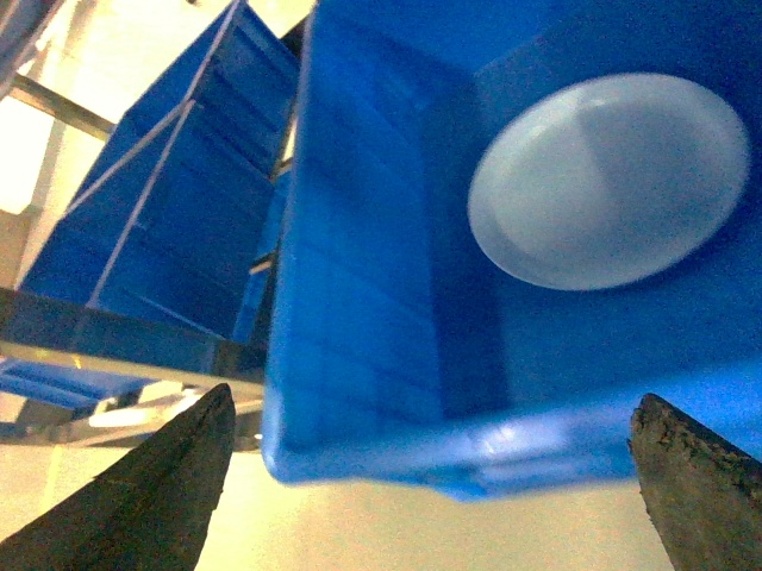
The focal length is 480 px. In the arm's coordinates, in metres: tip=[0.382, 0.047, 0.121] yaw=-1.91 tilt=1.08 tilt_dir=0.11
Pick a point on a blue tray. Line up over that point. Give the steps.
Blue tray: at (357, 286)
Going straight down, the gripper lands at: (571, 439)
Offset right in the image ≈ -0.152 m
Offset up in the image ≈ 0.115 m
Image right, in the arm's axes = (cos(yaw), sin(yaw)) = (cos(-1.91), sin(-1.91)) = (-0.333, -0.943)
Image up, in the arm's axes = (-sin(yaw), cos(yaw)) = (0.943, -0.333)
Move = offset right × image right + offset up × image up = -0.152 × (-0.333, -0.943) + 0.115 × (0.943, -0.333) = (0.159, 0.105) m
Target = tip + move = (0.382, 0.047) + (0.159, 0.105) = (0.541, 0.152) m
Length of the move = √(0.159² + 0.105²) = 0.191 m
Lined up before the move (within 0.02 m)? 0.191 ≥ 0.02, so no
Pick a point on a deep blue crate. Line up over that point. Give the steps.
Deep blue crate: at (392, 309)
Going straight down, the gripper lands at: (571, 439)
Offset right in the image ≈ -0.152 m
Offset up in the image ≈ 0.109 m
Image right, in the arm's axes = (cos(yaw), sin(yaw)) = (cos(-1.91), sin(-1.91)) = (-0.333, -0.943)
Image up, in the arm's axes = (-sin(yaw), cos(yaw)) = (0.943, -0.333)
Move = offset right × image right + offset up × image up = -0.152 × (-0.333, -0.943) + 0.109 × (0.943, -0.333) = (0.153, 0.107) m
Target = tip + move = (0.382, 0.047) + (0.153, 0.107) = (0.535, 0.154) m
Length of the move = √(0.153² + 0.107²) = 0.187 m
Lined up before the move (within 0.02 m)? 0.187 ≥ 0.02, so no
